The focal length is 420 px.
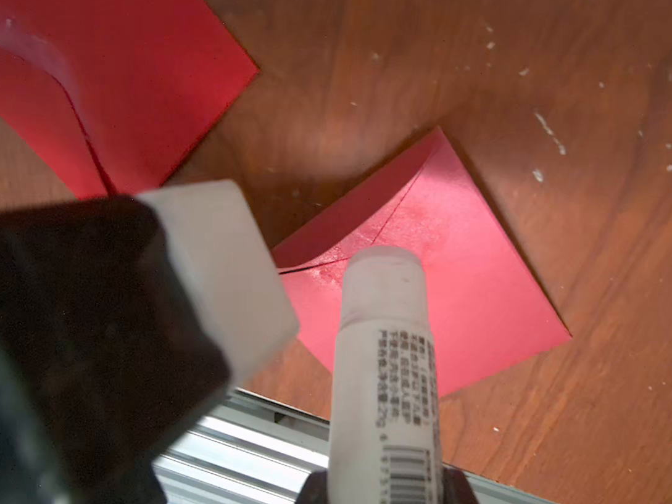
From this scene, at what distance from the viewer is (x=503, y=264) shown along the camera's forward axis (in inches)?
6.61

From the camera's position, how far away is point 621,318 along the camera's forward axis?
16.4 cm

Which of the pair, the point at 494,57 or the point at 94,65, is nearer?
the point at 494,57

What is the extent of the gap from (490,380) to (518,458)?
5.1 centimetres

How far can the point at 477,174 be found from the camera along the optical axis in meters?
0.16

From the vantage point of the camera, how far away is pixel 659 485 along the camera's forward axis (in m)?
0.19

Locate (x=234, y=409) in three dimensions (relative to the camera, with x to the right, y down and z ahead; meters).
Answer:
(-0.058, 0.088, 0.256)

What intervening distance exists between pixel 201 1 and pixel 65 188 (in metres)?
0.11

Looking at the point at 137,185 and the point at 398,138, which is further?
the point at 137,185

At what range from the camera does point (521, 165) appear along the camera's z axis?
0.15 meters

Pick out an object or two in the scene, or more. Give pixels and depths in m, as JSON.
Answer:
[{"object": "glue stick", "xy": [387, 345], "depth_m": 0.093}]

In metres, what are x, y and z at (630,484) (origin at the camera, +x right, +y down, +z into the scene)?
(0.154, 0.113, 0.196)

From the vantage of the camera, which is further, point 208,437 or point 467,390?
point 208,437

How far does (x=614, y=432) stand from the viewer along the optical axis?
0.613 ft

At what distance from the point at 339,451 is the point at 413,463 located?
15mm

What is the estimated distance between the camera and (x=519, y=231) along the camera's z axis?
0.531ft

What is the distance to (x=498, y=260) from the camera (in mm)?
168

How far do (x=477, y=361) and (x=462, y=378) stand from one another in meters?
0.01
